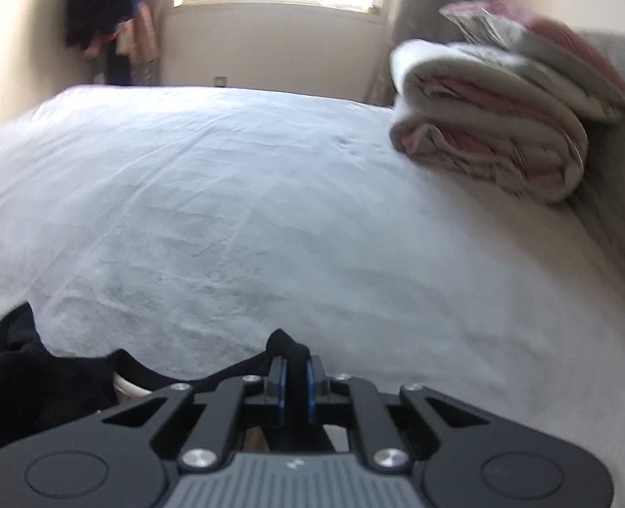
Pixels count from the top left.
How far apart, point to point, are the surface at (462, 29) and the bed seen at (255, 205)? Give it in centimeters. around 103.0 cm
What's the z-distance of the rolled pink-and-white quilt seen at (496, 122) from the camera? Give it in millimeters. around 596 mm
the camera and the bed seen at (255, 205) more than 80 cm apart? no
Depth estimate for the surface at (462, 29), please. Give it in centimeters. around 84.8 cm
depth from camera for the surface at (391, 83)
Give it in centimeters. around 175.7 cm
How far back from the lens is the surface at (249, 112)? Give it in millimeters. around 816 mm
